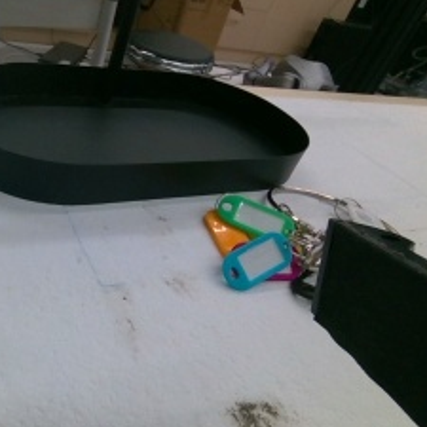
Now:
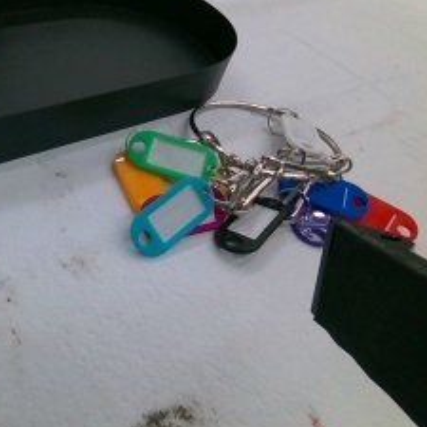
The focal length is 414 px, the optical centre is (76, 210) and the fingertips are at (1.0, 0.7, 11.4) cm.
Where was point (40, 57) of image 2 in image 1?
[141, 132]
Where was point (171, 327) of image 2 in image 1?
[257, 344]
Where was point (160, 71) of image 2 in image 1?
[240, 154]
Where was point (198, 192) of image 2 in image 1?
[279, 246]
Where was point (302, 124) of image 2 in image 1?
[367, 213]
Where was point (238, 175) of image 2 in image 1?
[311, 241]
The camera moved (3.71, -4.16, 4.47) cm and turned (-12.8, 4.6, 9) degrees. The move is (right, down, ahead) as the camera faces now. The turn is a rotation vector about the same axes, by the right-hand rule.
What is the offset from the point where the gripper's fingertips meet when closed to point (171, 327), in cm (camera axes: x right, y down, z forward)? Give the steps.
Same point in image 1: (257, 344)
Lens distortion: small
Without the rotation = (257, 344) rotated by (12.8, -4.6, -9) degrees = (223, 220)
Parallax in y = 220 − 327 = -107 px
Pixels from centre = 220 − 210 = 10 px
Depth = (focal length × move down − pixels from centre × move ahead) / parallax = (414 × (-4.16) − 10 × 4.47) / (-107) = (-1722.24 − 44.7) / (-107) = -1766.94 / (-107) = 16.5 cm
Right of the camera = (x − centre x) × depth / focal length = (171 − 76) × 16.5 / 414 = 3.8 cm
Down from the camera = (y − centre y) × depth / focal length = (327 − 210) × 16.5 / 414 = 4.7 cm
From the fingertips = (right, down, depth) − fingertips = (3.8, 4.7, 16.5) − (1.0, 0.7, 11.4) = (2.8, 4.0, 5.1) cm
Would closing now pinch that exact spot? no
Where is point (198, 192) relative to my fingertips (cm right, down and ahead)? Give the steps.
Same point in image 1: (279, 246)
Lens distortion: small
Without the rotation = (279, 246) rotated by (12.8, -4.6, -9) degrees = (238, 125)
Parallax in y = 125 − 192 = -67 px
Pixels from centre = 125 − 210 = -85 px
Depth = (focal length × move down − pixels from centre × move ahead) / parallax = (414 × (-4.16) − (-85) × 4.47) / (-67) = (-1722.24 − (-379.95)) / (-67) = -1342.29 / (-67) = 20.0 cm
Right of the camera = (x − centre x) × depth / focal length = (198 − 76) × 20.0 / 414 = 5.9 cm
Down from the camera = (y − centre y) × depth / focal length = (192 − 210) × 20.0 / 414 = -0.9 cm
From the fingertips = (right, down, depth) − fingertips = (5.9, -0.9, 20.0) − (1.0, 0.7, 11.4) = (4.9, -1.6, 8.6) cm
Would closing now pinch that exact spot? no
